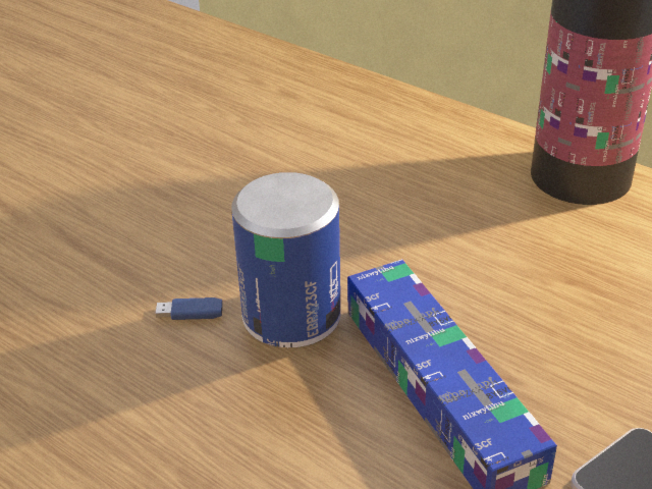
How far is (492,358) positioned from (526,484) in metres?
0.120

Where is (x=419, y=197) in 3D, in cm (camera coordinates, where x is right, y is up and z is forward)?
(8.1, 4.1, 87.3)

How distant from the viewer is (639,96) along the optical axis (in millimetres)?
802

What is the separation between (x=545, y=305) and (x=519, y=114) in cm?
61.9

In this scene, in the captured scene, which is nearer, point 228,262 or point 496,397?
point 496,397

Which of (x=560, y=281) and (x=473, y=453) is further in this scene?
(x=560, y=281)

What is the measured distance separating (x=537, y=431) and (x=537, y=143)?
1.069ft

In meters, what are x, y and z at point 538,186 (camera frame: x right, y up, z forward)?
(0.186, 0.050, 0.880)

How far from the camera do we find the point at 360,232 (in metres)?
0.835

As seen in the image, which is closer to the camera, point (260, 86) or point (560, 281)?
point (560, 281)

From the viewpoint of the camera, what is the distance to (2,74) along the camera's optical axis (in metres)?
1.064

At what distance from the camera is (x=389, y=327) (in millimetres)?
690

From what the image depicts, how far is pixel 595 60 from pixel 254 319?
1.083ft

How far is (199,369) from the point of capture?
0.715 metres

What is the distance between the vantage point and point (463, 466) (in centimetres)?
63.2

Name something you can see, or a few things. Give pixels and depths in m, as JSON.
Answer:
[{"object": "plug", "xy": [191, 309], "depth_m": 0.753}, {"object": "box", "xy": [449, 381], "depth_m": 0.649}, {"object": "can", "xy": [288, 259], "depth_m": 0.672}]

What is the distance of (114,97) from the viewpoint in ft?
3.349

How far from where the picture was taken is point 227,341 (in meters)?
0.737
